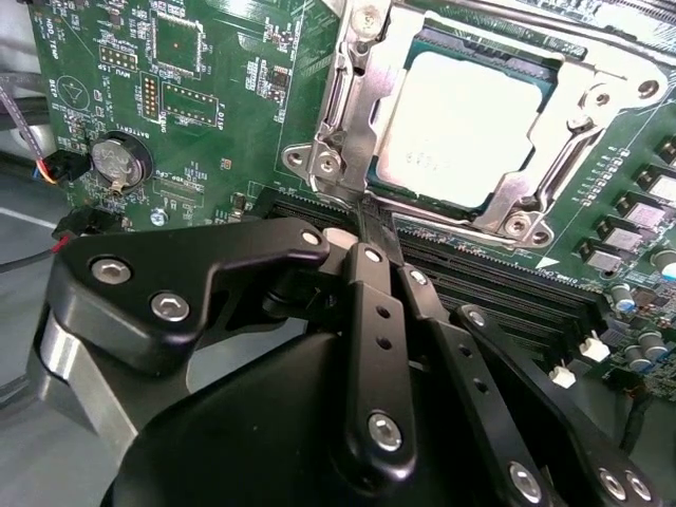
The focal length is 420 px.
Between the cpu cover @ (343, 106) and pixel (517, 274), which is at greater depth?
[1] the cpu cover @ (343, 106)
[2] pixel (517, 274)
Answer: 2
What's the camera's distance to pixel (592, 255)?
[1] 0.095 m
[2] 0.062 m
[3] 0.147 m
Answer: 3
Would you say the coin battery @ (117, 161) is behind pixel (42, 210), depth-wise, from the camera's view?
[1] Yes
[2] No
Answer: 2
Give the 3D distance separating the coin battery @ (117, 161) and the cpu cover @ (343, 106).
[1] 0.043 m
[2] 0.091 m
[3] 0.404 m
[4] 0.191 m
Answer: 2
Give me the direct distance from pixel (431, 99) to pixel (42, 210).
[1] 0.290 m
[2] 0.176 m
[3] 0.107 m
Answer: 2
Out of pixel (431, 99) and the green motherboard @ (202, 106), which one is the farther away?
[1] the green motherboard @ (202, 106)
[2] pixel (431, 99)
Answer: 1
How far do you reckon pixel (584, 261) is from the green motherboard @ (202, 106)?
[1] 0.926 m
[2] 0.147 m
[3] 0.501 m
[4] 0.271 m
Answer: 2
